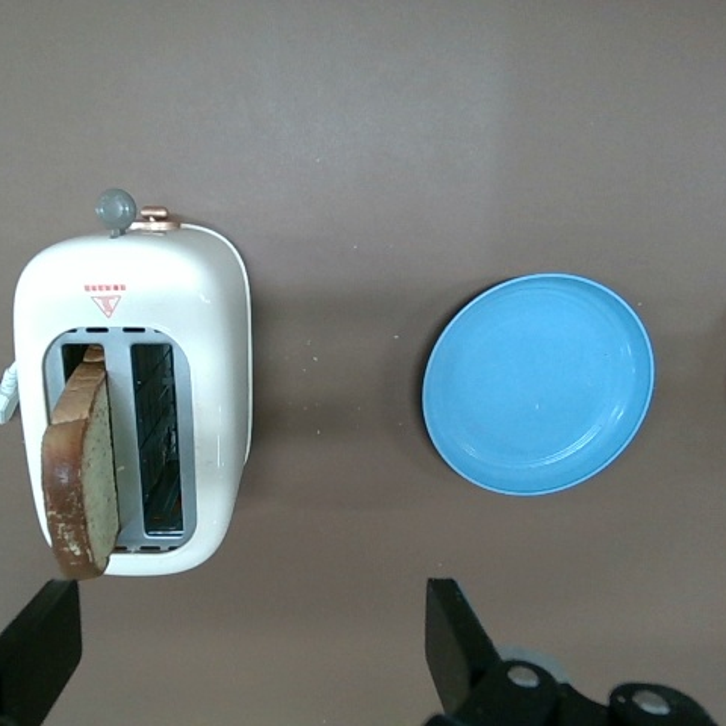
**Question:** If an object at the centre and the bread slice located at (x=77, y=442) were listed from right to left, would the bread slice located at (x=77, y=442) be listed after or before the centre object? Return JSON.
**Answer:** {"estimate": "after"}

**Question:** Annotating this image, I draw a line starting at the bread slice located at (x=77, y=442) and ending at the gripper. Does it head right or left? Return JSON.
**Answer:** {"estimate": "right"}

